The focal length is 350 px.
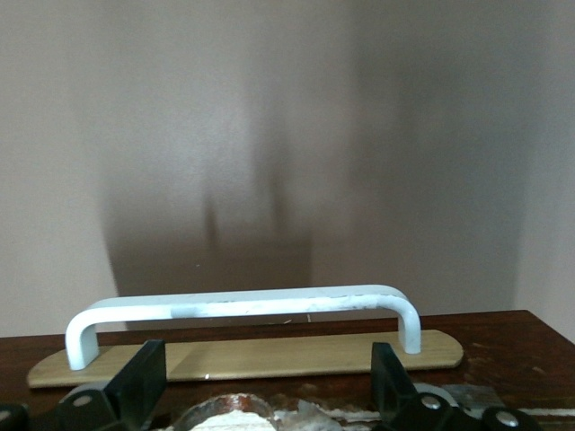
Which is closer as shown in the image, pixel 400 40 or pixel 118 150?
pixel 400 40

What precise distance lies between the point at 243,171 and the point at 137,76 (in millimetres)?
109

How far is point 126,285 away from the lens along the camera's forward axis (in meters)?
0.316

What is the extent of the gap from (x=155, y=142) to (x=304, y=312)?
0.196 m

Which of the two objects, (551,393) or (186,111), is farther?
(186,111)

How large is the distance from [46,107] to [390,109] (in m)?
0.273

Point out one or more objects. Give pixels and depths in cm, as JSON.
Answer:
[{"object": "handle", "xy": [243, 310], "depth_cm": 16.3}]

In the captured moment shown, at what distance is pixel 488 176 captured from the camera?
0.933ft

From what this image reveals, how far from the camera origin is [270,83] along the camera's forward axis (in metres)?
0.268

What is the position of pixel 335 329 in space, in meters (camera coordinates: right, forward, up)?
(0.025, 0.191, -0.060)

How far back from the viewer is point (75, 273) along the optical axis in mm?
314

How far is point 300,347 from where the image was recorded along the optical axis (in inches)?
6.78

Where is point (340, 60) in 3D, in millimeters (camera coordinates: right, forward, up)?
(38, 262, 120)

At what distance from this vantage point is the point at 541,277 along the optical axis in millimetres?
307

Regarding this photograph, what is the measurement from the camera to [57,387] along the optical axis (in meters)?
0.163

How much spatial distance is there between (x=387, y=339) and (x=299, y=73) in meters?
0.199

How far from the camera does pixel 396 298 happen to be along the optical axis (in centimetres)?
16.0
